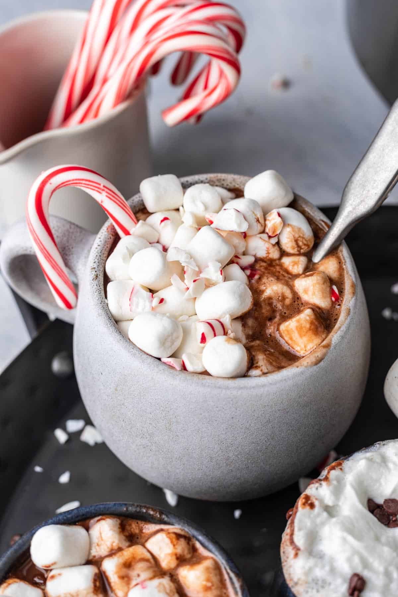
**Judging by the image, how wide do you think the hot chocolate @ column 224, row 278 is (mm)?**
75mm

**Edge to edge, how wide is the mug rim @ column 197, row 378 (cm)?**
8.2cm

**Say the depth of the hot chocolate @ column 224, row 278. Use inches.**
12.9in

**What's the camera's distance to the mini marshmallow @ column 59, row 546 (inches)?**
12.2in

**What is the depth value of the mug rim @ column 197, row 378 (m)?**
0.309m

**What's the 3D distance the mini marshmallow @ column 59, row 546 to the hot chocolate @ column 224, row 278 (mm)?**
96mm

